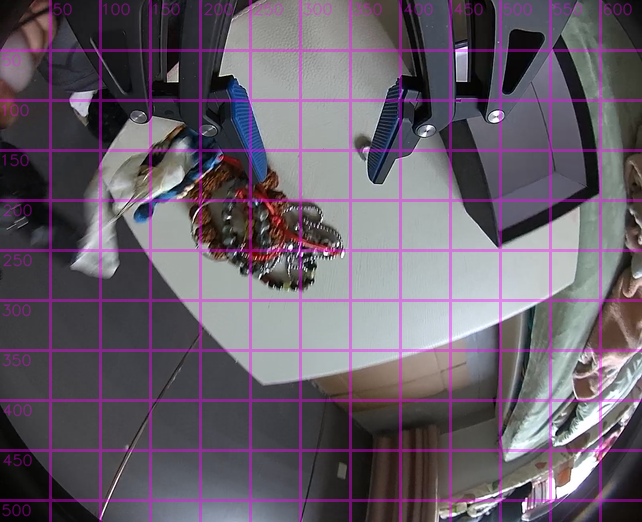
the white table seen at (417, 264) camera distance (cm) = 19.5
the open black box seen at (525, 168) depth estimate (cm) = 13.6
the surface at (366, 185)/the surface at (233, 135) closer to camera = surface at (233, 135)
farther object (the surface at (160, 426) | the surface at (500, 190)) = surface at (160, 426)
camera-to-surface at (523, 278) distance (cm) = 18.1
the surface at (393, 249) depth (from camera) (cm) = 19.2
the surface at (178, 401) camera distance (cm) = 45.2
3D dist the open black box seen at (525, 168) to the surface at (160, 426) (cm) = 76.0
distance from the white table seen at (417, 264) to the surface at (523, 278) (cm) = 12.3
